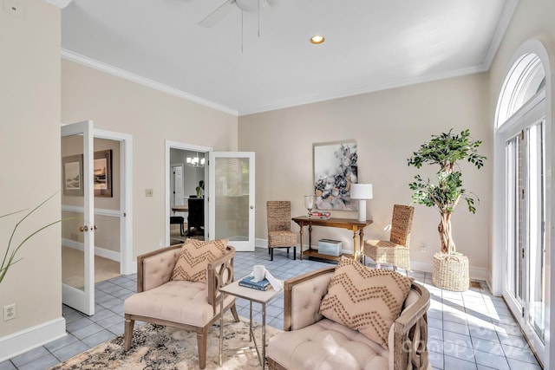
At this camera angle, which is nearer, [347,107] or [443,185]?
[443,185]

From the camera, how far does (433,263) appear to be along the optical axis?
372cm

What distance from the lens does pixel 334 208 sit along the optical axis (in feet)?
16.0

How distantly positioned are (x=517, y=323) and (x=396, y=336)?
2.25 metres

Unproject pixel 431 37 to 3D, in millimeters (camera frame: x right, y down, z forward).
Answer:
(1651, -1581, 3020)

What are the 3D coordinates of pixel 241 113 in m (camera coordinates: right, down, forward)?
(-0.77, -1.52, 6.01)

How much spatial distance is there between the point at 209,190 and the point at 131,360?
3609mm

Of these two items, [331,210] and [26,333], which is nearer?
[26,333]

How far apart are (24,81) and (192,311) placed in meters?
2.22

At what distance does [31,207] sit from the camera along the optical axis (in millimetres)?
2258

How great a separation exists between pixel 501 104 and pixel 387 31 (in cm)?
151

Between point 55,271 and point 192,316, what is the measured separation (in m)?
1.39

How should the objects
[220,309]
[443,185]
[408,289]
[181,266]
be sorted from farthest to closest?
[443,185] → [181,266] → [220,309] → [408,289]

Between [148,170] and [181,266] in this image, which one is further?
[148,170]

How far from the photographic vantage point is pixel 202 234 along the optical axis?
7113mm

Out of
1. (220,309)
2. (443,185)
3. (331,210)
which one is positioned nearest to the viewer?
(220,309)

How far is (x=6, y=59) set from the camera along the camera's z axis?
2135mm

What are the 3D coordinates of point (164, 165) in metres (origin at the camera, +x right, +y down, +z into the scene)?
(-1.81, -0.31, 4.52)

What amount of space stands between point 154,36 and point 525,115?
3.61m

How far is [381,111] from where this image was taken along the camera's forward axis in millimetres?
4465

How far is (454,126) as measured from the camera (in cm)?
393

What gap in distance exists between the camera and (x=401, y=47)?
10.6 feet

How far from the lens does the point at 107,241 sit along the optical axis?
484cm
